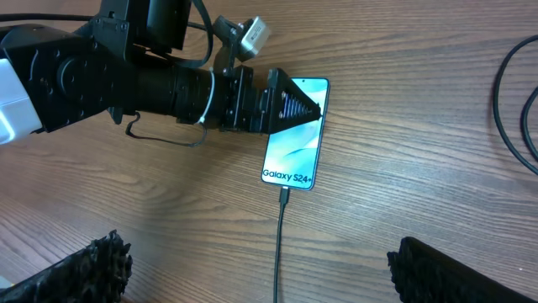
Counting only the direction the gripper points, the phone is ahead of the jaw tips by 276 mm.
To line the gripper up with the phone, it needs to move 37 mm right.
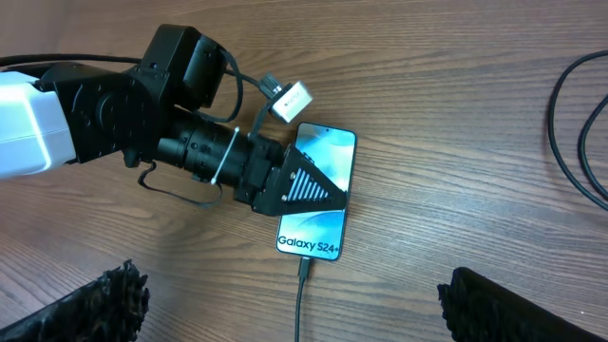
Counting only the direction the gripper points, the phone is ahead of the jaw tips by 222 mm.
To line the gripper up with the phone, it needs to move 10 mm right.
